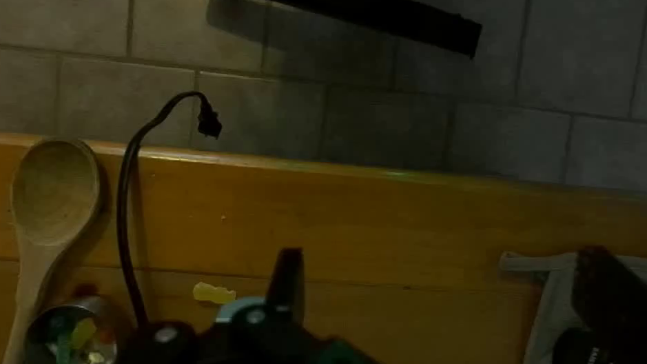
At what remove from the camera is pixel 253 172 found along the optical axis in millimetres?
358

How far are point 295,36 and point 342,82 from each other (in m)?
0.146

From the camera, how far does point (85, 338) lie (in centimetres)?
34.9

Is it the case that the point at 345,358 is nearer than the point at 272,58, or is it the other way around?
the point at 345,358

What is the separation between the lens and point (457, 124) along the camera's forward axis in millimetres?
1186

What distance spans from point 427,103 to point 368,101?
5.47 inches

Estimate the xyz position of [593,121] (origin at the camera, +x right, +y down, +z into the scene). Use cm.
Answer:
(64.8, -14.5, 119.4)

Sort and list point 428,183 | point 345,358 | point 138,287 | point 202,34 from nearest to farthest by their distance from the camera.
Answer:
point 345,358
point 138,287
point 428,183
point 202,34

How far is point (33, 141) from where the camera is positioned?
352mm

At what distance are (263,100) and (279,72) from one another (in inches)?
2.94

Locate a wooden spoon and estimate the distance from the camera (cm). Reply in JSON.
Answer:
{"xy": [56, 194], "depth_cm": 34.8}

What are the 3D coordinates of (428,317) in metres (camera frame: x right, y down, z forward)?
(0.079, 0.101, 0.370)

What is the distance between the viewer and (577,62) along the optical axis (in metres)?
1.183

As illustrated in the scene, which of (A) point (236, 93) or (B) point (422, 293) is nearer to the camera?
(B) point (422, 293)

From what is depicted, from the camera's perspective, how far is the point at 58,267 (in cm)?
35.8

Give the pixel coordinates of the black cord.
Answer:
(122, 207)

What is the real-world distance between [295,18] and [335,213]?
886mm

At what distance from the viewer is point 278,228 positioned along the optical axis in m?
0.362

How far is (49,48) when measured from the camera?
1139 mm
